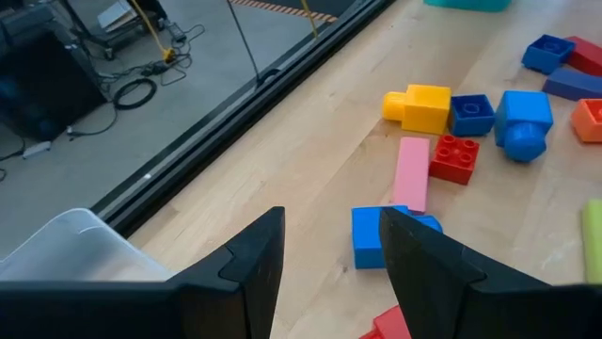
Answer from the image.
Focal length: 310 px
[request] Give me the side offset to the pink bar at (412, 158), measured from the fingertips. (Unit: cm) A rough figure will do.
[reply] 8 centimeters to the right
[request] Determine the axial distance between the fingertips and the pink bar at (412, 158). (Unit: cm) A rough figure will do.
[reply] 14 centimeters
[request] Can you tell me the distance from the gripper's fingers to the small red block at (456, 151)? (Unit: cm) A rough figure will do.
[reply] 18 centimeters
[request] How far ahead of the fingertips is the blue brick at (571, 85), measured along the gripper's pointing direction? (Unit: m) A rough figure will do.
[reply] 0.19 meters
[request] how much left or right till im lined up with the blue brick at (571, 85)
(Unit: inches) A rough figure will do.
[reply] 9 inches to the right
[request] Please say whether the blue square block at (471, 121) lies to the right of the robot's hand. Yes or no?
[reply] Yes
